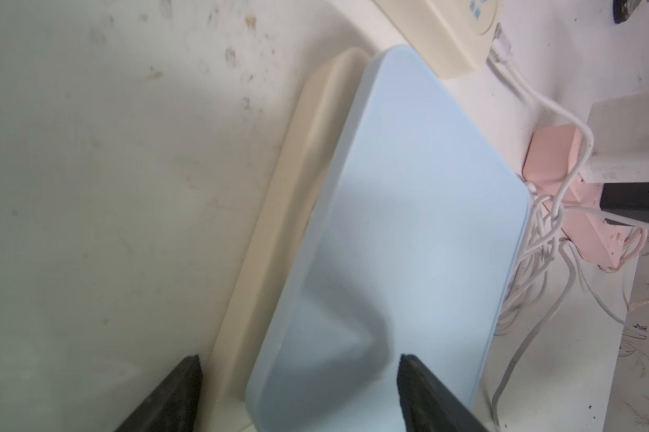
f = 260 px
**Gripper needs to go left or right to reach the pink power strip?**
Right

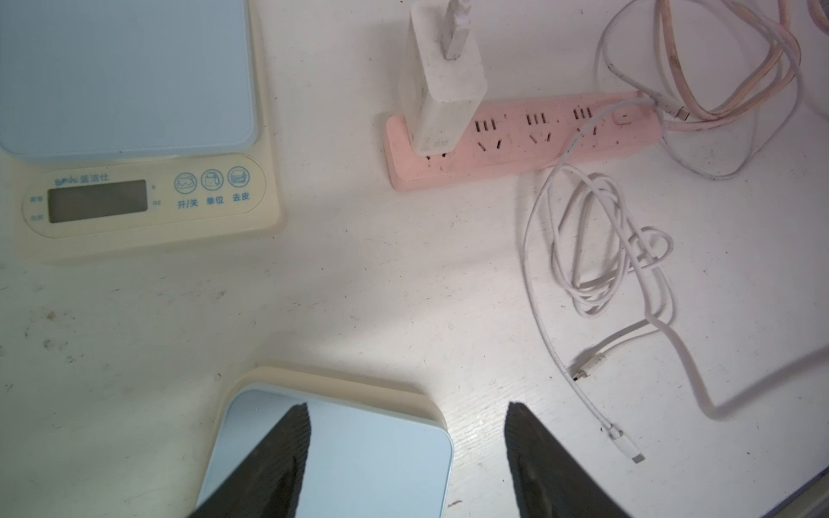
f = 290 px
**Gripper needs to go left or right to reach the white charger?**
Right

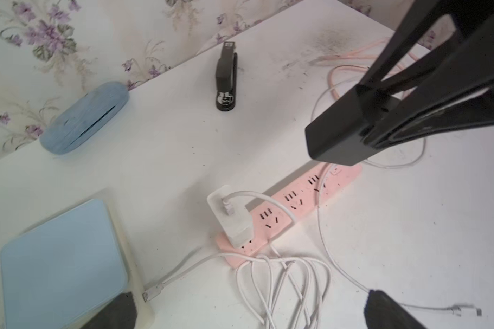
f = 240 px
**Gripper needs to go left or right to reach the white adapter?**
Left

